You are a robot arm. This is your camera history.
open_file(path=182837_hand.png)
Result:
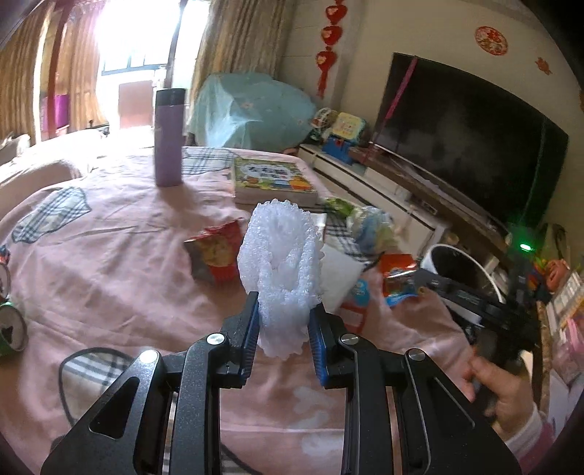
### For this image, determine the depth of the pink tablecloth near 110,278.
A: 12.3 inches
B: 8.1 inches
B

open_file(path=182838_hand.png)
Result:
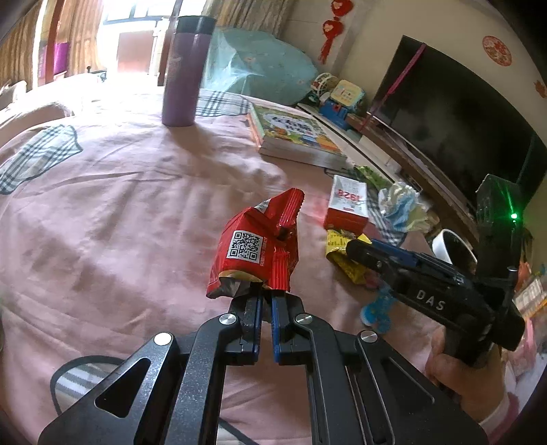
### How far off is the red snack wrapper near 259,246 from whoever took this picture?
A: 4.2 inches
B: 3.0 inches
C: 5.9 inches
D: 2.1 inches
A

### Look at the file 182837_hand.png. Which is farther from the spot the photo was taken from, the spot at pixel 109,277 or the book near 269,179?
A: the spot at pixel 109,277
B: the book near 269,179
B

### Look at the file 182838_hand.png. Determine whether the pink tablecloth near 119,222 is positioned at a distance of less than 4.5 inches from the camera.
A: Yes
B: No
B

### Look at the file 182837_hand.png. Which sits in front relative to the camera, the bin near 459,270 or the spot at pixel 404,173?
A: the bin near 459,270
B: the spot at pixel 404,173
A

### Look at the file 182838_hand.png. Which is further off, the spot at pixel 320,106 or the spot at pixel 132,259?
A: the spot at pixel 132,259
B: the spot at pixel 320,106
B

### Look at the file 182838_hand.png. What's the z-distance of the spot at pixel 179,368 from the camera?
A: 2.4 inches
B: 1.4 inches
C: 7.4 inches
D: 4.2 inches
A

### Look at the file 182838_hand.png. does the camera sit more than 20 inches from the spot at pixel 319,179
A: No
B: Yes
A

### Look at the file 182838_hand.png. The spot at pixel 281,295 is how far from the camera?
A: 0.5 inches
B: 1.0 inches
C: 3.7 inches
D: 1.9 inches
C

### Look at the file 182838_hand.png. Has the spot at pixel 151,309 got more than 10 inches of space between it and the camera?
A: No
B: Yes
A

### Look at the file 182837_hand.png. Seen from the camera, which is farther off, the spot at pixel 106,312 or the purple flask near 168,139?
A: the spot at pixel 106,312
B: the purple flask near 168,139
B

